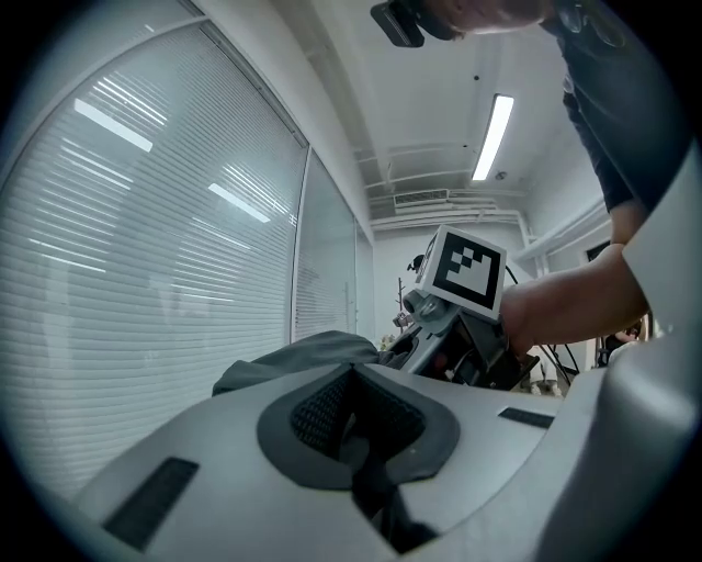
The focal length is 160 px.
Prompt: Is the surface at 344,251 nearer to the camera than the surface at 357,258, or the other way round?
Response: The surface at 344,251.

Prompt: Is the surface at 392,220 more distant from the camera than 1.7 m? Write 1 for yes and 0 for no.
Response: 1

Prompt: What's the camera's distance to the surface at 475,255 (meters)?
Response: 0.11 m.

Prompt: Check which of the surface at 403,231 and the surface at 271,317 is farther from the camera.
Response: The surface at 403,231.

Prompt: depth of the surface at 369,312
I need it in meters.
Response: 2.20 m.

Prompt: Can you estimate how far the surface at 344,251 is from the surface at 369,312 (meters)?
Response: 1.01 m.

